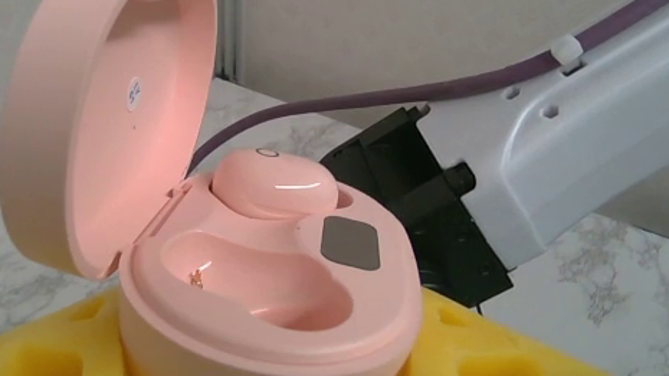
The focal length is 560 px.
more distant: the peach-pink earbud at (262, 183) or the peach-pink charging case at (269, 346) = peach-pink earbud
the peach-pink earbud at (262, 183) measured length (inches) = 0.8
